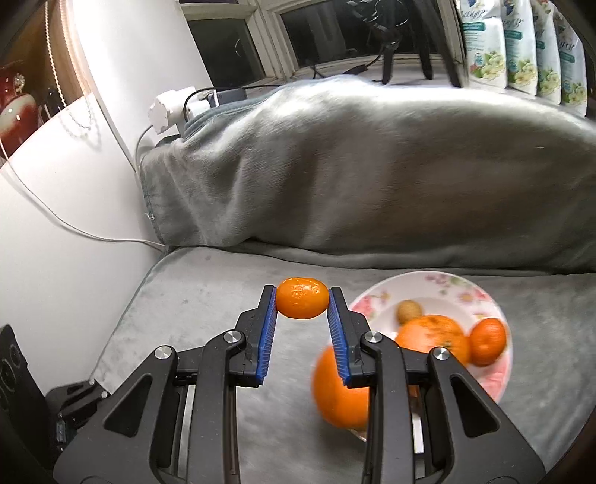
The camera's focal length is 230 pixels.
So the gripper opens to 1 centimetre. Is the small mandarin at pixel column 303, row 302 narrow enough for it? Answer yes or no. no
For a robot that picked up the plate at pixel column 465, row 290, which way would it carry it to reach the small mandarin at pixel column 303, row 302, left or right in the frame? left
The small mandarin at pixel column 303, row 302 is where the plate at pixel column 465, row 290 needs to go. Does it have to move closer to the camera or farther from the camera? closer
